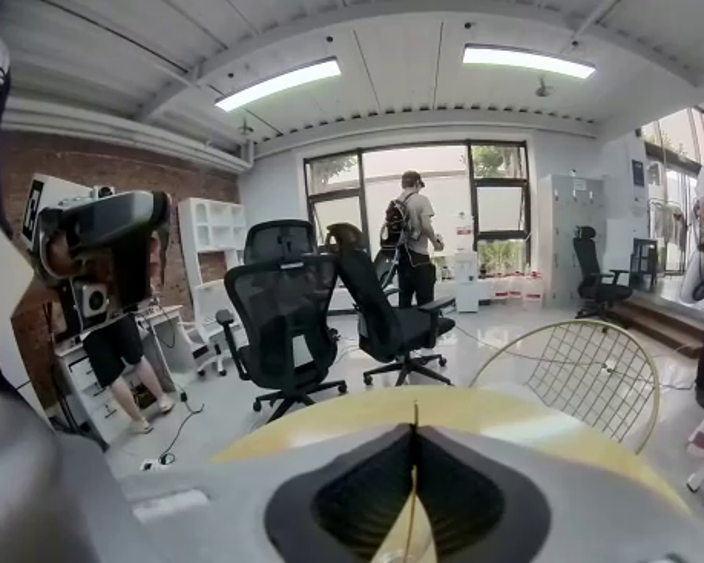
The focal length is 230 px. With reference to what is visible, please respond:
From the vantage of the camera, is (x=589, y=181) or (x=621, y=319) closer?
(x=621, y=319)

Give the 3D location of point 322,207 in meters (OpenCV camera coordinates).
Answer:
(-0.534, -1.294, 4.141)

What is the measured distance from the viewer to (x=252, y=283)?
997mm

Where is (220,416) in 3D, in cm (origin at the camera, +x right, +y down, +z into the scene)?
(-102.2, 94.7, 151.0)

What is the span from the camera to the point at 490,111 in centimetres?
268.2

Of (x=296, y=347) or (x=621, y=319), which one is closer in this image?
(x=296, y=347)

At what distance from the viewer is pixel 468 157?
323.6cm

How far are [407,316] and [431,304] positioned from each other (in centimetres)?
30.3

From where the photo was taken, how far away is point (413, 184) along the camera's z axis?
7.302 feet

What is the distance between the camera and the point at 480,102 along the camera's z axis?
2.549 m

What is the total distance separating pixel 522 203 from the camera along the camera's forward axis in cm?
309.3

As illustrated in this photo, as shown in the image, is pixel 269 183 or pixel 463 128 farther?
pixel 269 183

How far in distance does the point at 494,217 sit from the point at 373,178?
2.113 meters

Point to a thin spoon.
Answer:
(413,502)

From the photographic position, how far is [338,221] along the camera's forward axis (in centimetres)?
410.1

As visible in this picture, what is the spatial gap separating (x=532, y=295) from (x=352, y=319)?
275.7 centimetres

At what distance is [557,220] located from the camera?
233.1 cm

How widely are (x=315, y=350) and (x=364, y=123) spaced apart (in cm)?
345.7

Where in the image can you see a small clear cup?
(394, 557)
